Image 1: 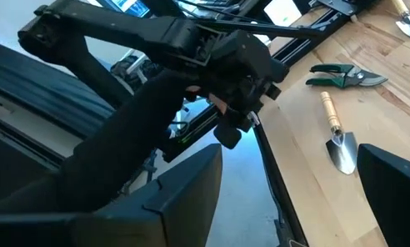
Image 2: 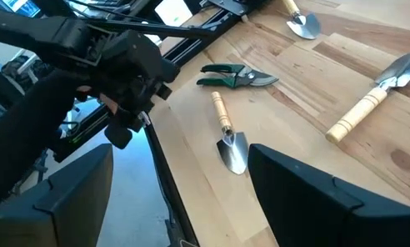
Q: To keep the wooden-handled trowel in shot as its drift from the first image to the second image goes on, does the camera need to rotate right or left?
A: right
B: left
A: B
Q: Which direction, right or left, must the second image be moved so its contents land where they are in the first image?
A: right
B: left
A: A
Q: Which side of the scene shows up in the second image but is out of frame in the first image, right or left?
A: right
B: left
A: A
